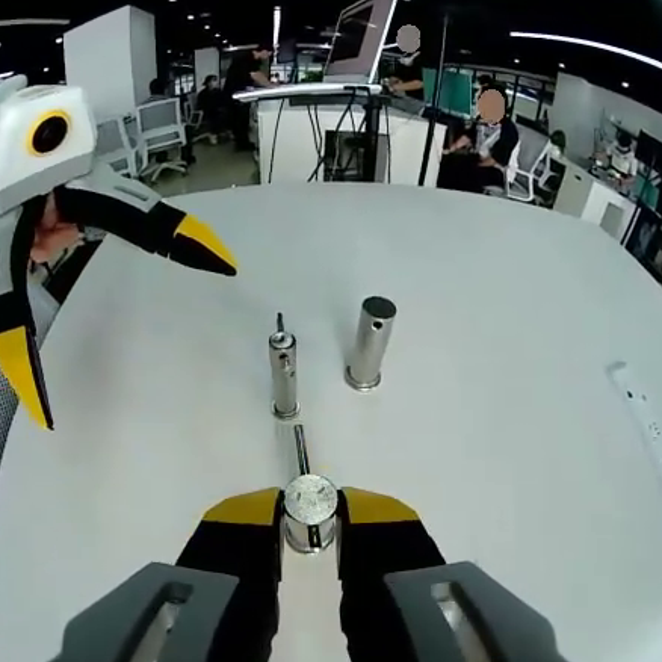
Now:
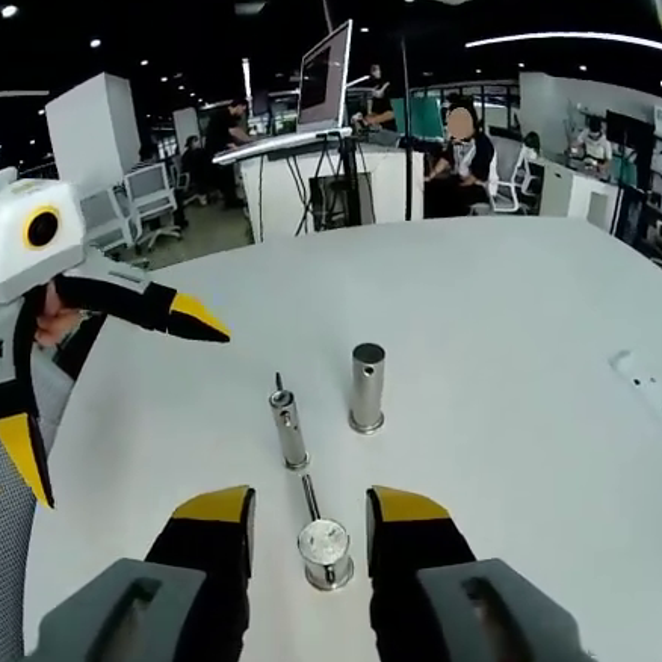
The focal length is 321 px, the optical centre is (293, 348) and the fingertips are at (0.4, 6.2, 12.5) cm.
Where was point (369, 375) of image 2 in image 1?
[376, 330]
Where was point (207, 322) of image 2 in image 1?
[214, 251]
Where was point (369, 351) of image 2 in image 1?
[379, 305]
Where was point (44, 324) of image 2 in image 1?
[39, 237]
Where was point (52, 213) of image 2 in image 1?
[61, 118]
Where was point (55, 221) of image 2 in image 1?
[64, 126]
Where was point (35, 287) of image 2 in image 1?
[35, 197]
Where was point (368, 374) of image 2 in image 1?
[375, 328]
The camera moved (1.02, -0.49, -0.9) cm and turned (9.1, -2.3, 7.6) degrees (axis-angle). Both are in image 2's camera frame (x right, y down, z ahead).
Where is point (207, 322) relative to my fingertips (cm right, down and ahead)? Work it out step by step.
In image 1: (214, 251)
Lens distortion: too large to triangulate
Estimated depth ≈ 21.5 cm
Right of the camera ≈ -5.9 cm
Down from the camera ≈ -1.8 cm
Offset = (right, down, depth) - fingertips = (-5.9, -1.8, 21.5) - (0.4, 6.2, 12.5) = (-6.3, -8.0, 9.0) cm
Between the fingers? no
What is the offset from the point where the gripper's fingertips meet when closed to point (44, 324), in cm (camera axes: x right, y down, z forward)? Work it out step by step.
In image 1: (39, 237)
Lens distortion: too large to triangulate
Estimated depth ≈ 18.9 cm
Right of the camera ≈ -18.9 cm
Down from the camera ≈ -1.8 cm
Offset = (right, down, depth) - fingertips = (-18.9, -1.8, 18.9) - (0.4, 6.2, 12.5) = (-19.3, -8.0, 6.4) cm
Between the fingers? no
